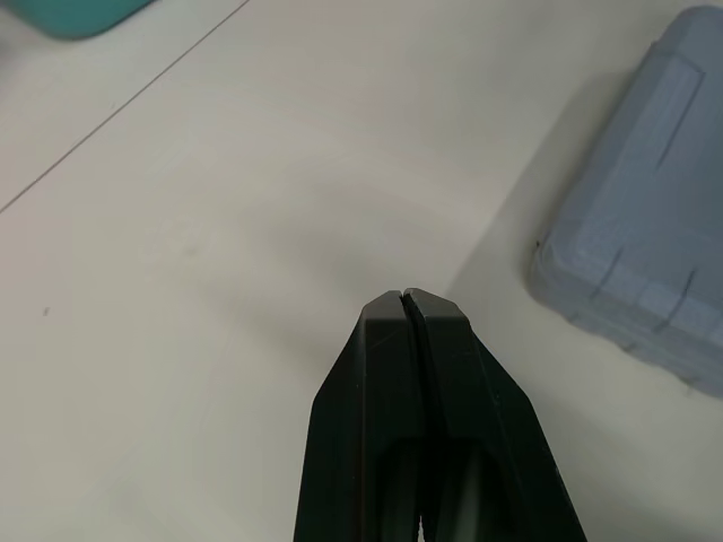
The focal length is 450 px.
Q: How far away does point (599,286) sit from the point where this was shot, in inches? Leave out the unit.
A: 6.7
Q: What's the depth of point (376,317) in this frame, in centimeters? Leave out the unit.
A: 7.6
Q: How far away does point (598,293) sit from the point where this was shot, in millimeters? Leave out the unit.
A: 173
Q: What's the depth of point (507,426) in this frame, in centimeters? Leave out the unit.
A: 6.1
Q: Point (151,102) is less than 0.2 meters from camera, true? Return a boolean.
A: False
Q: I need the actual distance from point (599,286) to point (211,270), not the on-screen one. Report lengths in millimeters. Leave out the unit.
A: 178
